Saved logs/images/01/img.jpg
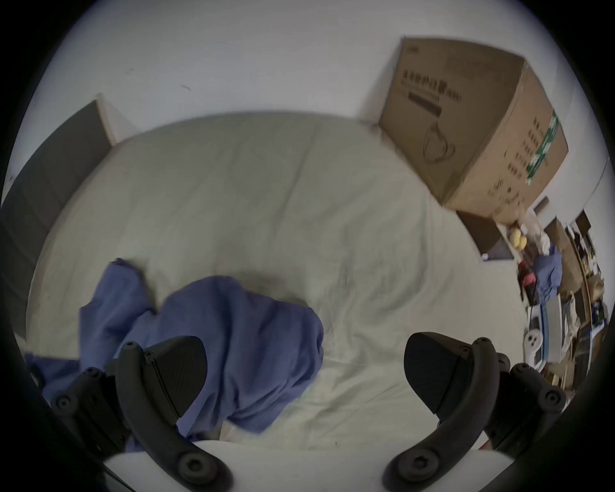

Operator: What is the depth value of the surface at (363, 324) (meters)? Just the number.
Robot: 0.219
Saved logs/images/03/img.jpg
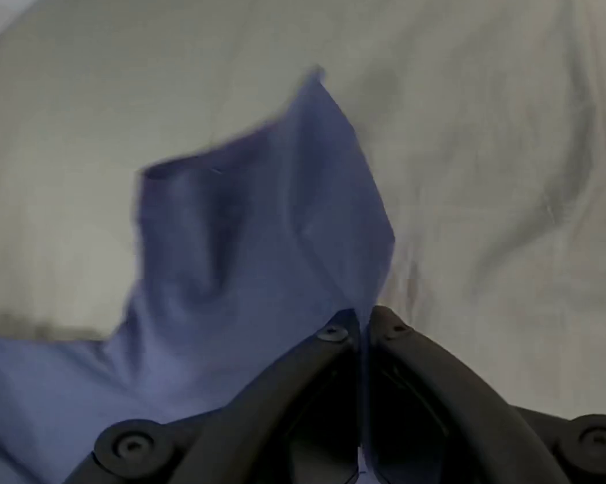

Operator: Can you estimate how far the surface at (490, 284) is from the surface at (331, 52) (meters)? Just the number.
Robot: 0.192
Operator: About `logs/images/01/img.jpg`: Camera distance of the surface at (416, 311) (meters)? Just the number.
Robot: 0.235
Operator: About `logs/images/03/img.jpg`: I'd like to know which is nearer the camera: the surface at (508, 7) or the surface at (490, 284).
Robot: surface at (490, 284)
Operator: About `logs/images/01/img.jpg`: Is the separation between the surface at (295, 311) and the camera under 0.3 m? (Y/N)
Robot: Y
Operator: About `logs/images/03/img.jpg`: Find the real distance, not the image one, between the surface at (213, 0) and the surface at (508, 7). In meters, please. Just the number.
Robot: 0.288
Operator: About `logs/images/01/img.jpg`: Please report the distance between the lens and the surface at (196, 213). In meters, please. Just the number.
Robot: 0.287
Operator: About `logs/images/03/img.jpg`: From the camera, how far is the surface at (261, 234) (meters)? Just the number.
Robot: 0.189
